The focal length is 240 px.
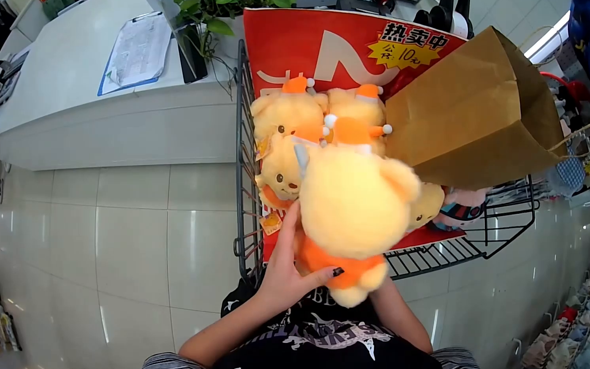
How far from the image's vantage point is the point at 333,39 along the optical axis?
0.331 metres

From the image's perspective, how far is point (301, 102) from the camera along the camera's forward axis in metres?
0.449

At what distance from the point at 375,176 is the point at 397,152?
0.644 feet

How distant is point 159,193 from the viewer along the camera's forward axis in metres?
1.316

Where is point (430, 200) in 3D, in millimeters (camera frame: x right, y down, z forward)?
(289, 33, 458)

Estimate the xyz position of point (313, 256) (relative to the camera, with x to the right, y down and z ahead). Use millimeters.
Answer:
(23, 87, 287)

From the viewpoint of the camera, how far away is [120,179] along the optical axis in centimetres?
130.3

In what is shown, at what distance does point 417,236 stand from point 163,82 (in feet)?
2.500

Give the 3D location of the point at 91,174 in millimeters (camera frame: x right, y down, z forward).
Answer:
(-1472, -67, 1313)

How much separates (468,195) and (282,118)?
46.3 cm

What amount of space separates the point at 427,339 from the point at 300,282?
1.002 feet

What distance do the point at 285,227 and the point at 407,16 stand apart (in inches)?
31.54

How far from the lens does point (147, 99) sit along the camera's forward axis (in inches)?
45.47

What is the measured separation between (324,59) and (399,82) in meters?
0.162

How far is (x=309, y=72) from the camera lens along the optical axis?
0.425 m

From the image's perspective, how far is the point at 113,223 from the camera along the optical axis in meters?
1.255

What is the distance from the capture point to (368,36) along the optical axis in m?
0.321

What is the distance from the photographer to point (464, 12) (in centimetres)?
36.2
